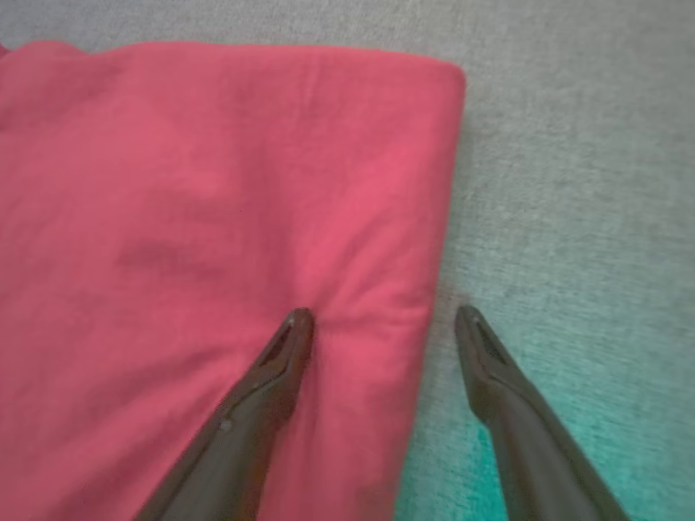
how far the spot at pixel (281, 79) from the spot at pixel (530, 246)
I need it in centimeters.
~8.4 cm
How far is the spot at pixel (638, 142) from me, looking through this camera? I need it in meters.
~0.099 m
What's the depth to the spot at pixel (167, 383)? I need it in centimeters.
~9.5 cm
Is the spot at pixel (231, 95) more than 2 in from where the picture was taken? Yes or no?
yes
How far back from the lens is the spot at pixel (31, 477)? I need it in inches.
~3.8 in
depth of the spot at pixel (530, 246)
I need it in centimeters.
~9.6 cm
